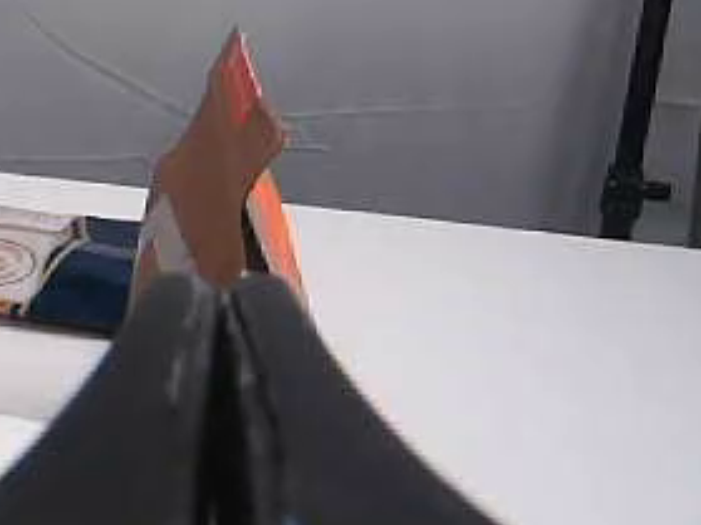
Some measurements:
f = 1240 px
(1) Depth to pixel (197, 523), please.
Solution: I'd say 10.1 cm.
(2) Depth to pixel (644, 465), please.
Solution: I'd say 53.0 cm.
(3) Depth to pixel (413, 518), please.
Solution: I'd say 7.8 cm.
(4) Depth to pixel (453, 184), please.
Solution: I'd say 102.6 cm.
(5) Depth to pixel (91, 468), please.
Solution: I'd say 8.4 cm.
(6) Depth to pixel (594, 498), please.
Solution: I'd say 50.7 cm.
